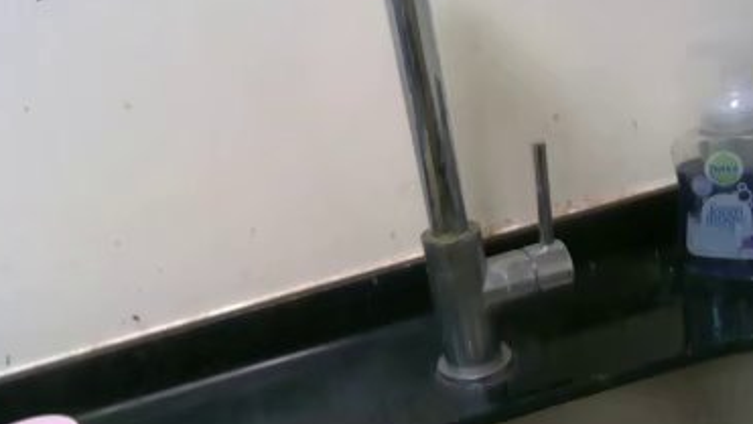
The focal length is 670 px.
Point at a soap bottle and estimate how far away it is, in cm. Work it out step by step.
Location: (737, 157)
Opposite edges: (733, 278), (742, 48)
Size in the image = √((742 − 733)² + (278 − 48)²) = 230 px
Physical size ≈ 16.4 cm
Depth = focal length × physical size ÷ size in the image = 670 × 16.4 ÷ 230 = 47.8 cm
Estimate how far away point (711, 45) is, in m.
0.533
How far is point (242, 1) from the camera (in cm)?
44.8
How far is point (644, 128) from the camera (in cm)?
54.7
